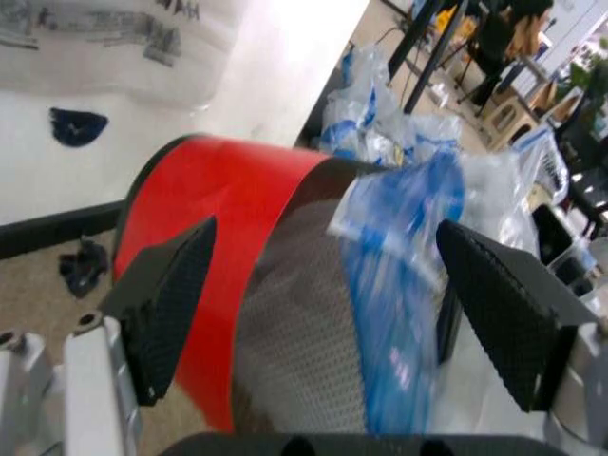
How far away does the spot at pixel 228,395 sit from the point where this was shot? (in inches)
7.5 inches

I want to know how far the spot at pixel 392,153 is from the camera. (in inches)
42.0 inches

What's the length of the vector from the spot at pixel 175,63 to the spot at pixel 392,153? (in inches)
32.1 inches

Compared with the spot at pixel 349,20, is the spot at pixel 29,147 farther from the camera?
no

